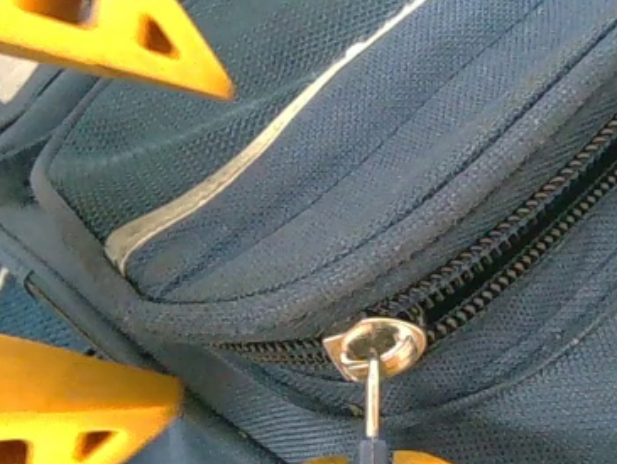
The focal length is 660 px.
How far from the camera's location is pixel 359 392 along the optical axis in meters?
0.104

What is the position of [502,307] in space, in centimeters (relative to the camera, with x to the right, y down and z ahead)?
(3.1, 1.2, 10.2)

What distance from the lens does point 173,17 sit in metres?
0.084

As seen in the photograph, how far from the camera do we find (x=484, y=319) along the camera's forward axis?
0.336 feet

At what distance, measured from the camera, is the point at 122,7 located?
80 millimetres

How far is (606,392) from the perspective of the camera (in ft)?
0.315

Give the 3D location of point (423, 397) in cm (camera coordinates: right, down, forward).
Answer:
(1.8, 2.6, 10.3)

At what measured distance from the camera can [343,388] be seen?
10.6cm

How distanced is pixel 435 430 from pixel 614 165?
0.173 feet

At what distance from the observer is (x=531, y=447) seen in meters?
0.098

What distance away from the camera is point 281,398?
11.4cm

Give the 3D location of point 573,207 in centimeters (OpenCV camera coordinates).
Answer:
(4.4, -0.4, 10.5)

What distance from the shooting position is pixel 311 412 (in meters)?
0.111
